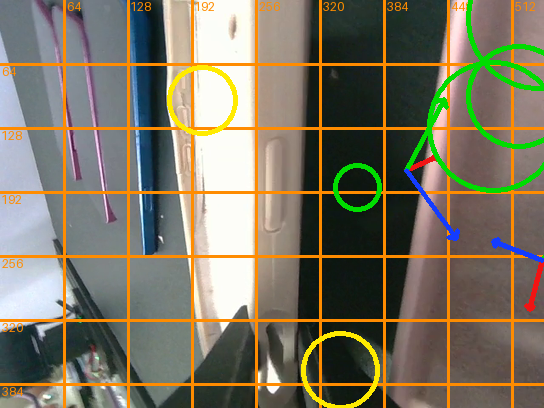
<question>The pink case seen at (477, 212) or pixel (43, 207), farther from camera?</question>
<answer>pixel (43, 207)</answer>
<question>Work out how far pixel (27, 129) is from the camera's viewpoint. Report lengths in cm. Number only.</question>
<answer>62.0</answer>
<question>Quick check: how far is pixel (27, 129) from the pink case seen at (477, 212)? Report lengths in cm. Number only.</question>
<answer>75.8</answer>
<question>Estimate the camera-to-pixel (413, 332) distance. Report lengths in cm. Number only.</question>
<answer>7.9</answer>
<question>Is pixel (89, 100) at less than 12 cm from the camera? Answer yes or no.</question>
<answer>No.</answer>
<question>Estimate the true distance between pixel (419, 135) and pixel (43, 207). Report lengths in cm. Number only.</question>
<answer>81.0</answer>
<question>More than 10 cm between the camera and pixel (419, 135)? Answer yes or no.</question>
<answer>No.</answer>
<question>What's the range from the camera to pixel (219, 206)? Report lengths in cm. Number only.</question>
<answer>12.7</answer>
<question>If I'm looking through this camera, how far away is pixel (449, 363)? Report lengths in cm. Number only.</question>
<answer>7.4</answer>
